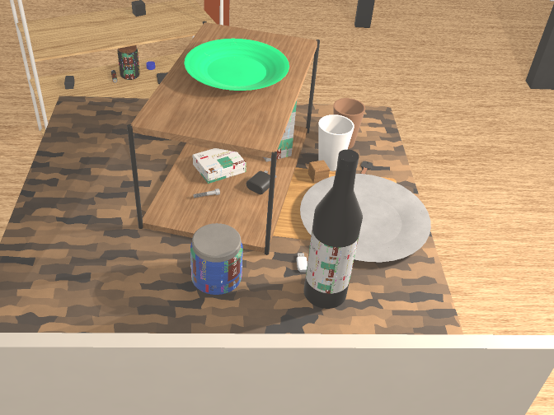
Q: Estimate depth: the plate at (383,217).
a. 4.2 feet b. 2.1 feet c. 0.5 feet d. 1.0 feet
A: a
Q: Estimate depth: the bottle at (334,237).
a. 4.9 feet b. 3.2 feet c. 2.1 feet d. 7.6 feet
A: b
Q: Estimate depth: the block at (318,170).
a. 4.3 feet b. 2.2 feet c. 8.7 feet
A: a
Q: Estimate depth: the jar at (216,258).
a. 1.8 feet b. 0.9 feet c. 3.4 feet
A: c
